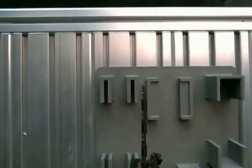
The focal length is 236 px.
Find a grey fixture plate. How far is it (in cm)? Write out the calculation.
Pixel: (195, 133)
Opposite edges: (96, 130), (238, 130)
Size in the image = 238 − 96 = 142 px
Physical size ≈ 20.7 cm
Depth = focal length × physical size / size in the image = 236 × 20.7 / 142 = 34.4 cm
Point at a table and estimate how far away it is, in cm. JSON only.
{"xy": [29, 104], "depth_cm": 33.8}
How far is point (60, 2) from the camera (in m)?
1.14
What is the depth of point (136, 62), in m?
0.34
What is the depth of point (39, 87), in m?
0.34
